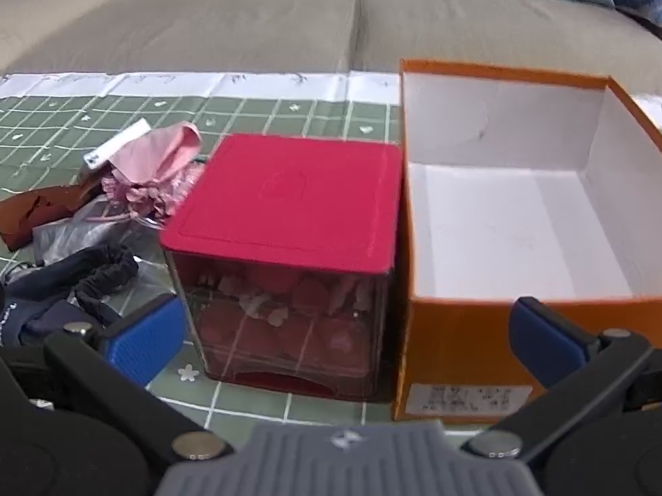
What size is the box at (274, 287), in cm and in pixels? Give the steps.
Real size ≈ 15.8 cm
Edges: (267, 387), (286, 137)
Size in the image = √((286 − 267)² + (387 − 137)²) = 251 px
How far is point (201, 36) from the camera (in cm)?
84.2
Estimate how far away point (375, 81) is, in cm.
68.6
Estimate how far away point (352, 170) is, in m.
0.29
